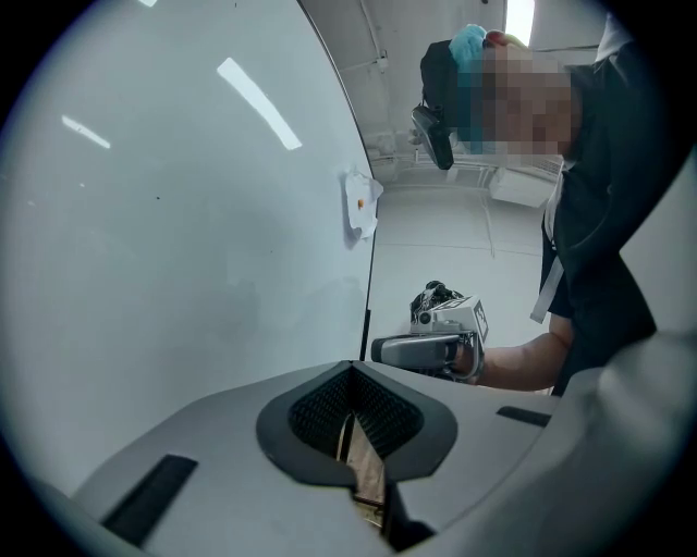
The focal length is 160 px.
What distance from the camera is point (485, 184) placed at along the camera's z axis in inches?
92.02

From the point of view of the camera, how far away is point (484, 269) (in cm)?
209.0

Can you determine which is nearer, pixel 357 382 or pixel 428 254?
pixel 357 382

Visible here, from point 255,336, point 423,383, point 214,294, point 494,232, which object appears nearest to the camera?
point 423,383

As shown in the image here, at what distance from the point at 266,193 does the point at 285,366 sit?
0.257m

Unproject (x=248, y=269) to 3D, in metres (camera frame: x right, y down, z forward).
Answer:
(-0.116, -0.011, 0.171)

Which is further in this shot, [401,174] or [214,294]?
[401,174]

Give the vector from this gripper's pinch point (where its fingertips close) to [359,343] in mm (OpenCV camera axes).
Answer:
(31, 198, 504)

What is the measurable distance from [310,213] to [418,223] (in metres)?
2.678

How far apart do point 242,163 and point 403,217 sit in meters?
2.842

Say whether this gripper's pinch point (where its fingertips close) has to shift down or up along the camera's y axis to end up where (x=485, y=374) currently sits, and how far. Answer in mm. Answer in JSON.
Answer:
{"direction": "down", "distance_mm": 95}

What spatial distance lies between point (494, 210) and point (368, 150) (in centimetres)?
242.2

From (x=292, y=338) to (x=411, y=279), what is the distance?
2.292 m

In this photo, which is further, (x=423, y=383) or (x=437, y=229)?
(x=437, y=229)

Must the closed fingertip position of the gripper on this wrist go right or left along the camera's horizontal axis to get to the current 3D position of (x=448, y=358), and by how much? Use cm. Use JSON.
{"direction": "right", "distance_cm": 10.6}

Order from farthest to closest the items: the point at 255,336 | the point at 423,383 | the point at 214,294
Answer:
the point at 255,336
the point at 214,294
the point at 423,383

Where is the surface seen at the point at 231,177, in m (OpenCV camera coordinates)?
(-0.123, -0.105, 0.133)

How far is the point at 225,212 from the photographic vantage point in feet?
0.446

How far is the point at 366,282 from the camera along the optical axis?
24.42 inches

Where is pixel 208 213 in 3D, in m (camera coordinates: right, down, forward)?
(-0.132, -0.061, 0.119)

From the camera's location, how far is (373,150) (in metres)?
2.029

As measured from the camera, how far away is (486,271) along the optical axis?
2073 mm

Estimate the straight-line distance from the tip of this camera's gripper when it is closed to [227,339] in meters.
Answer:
0.146

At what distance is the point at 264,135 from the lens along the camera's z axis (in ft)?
0.504

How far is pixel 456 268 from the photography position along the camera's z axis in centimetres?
220.1

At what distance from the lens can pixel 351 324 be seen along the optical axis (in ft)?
1.669

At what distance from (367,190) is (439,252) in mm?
2222
